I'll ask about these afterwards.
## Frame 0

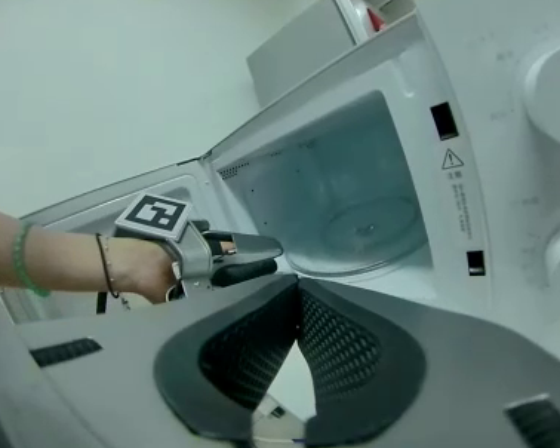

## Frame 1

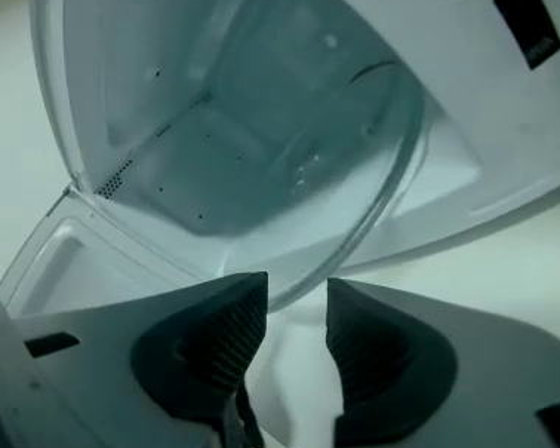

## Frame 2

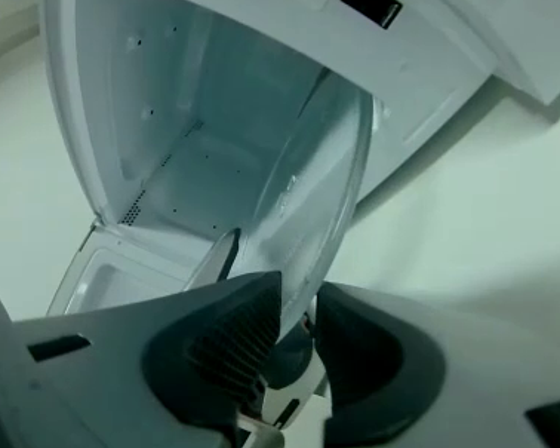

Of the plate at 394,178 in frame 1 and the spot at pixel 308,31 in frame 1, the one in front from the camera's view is the plate at 394,178 in frame 1.
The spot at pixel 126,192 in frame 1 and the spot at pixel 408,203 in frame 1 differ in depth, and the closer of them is the spot at pixel 408,203 in frame 1.
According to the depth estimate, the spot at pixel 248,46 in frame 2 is 27.1cm from the camera.
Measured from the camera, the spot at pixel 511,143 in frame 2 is 6.7cm away.
